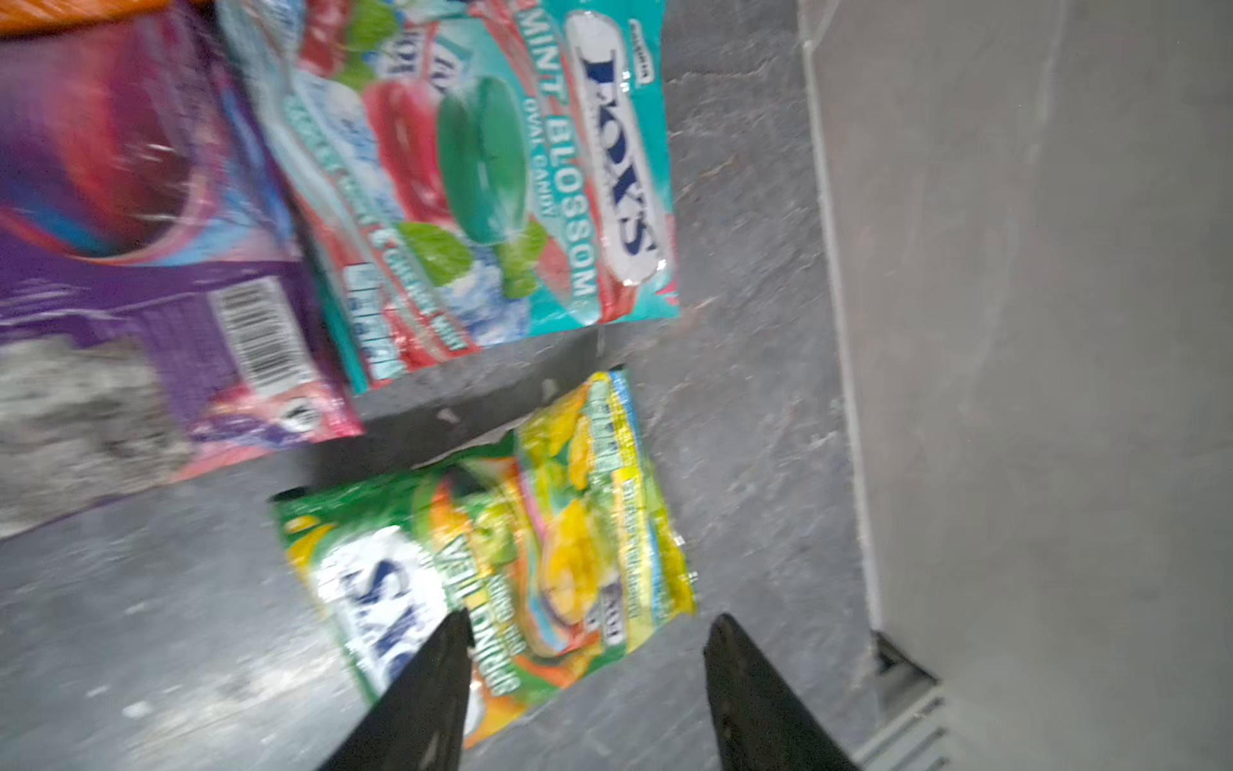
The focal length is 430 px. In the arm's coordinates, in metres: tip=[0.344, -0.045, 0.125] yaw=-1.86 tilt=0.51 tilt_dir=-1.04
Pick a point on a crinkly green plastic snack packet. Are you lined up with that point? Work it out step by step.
Crinkly green plastic snack packet: pixel (469, 132)
Spot straight below the gripper: (523, 500)
Offset right in the picture ≈ -0.018 m
Offset up in the picture ≈ 0.125 m
Picture right, in the arm's axes = (cos(yaw), sin(yaw)) = (cos(-1.86), sin(-1.86)) = (-0.285, -0.958)
Picture up, in the arm's axes = (-sin(yaw), cos(yaw)) = (0.958, -0.285)
Move = offset right × picture right + offset up × picture up = -0.018 × (-0.285, -0.958) + 0.125 × (0.958, -0.285) = (0.125, -0.018) m
Goal = tip + move = (0.344, -0.045) + (0.125, -0.018) = (0.469, -0.063) m
Distance to move = √(0.125² + (-0.018)²) = 0.126 m
Lined up (within 0.02 m)? 0.126 ≥ 0.02, so no
